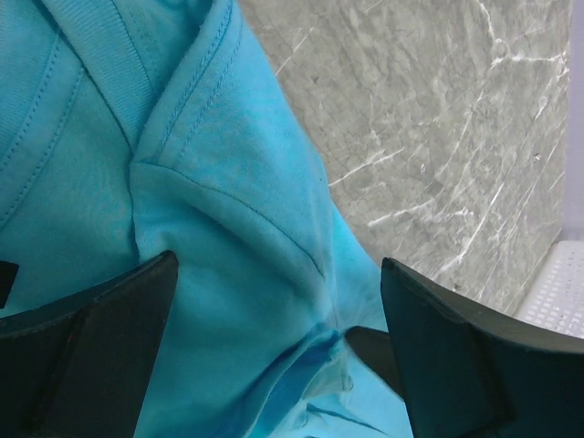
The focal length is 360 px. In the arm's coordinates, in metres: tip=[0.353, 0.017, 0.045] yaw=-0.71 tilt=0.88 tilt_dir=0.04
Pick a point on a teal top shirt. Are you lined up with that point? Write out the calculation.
Teal top shirt: at (152, 139)
Going straight down, the gripper lands at: (263, 256)
Error right in the image ≈ -0.040 m
Error up in the image ≈ 0.051 m
Image right, in the arm's axes = (cos(yaw), sin(yaw)) = (cos(-0.71), sin(-0.71)) = (0.758, -0.652)
Image up, in the arm's axes = (-sin(yaw), cos(yaw)) = (0.652, 0.758)
Move = error right * image right + error up * image up = -0.040 * (0.758, -0.652) + 0.051 * (0.652, 0.758) = (0.003, 0.065) m
Goal = tip + move = (0.353, 0.017) + (0.003, 0.065) = (0.356, 0.082) m
Length of the move = sqrt(0.003^2 + 0.065^2) = 0.065 m
Lined up (within 0.02 m)? 0.065 >= 0.02, so no
